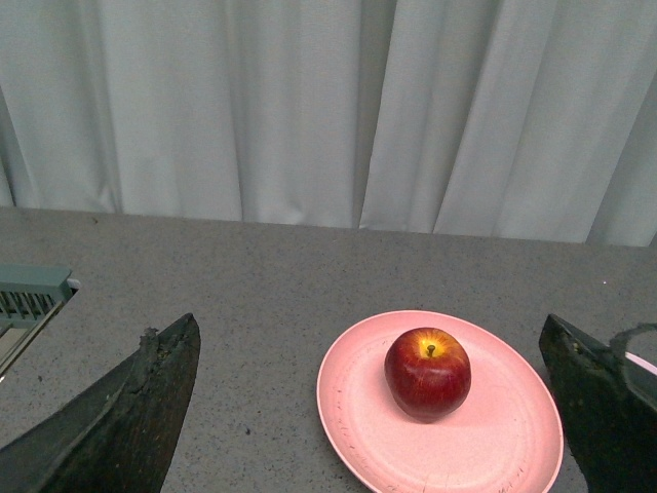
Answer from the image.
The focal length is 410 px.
Input: the 3d offset from hand to the plate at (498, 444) in hand frame
I need it in cm. Just the number. Positive means right and down and forward.
Output: [14.6, 27.1, 15.6]
Input: my fingertips and the apple, less than 59 cm apart? True or false?
Output: True.
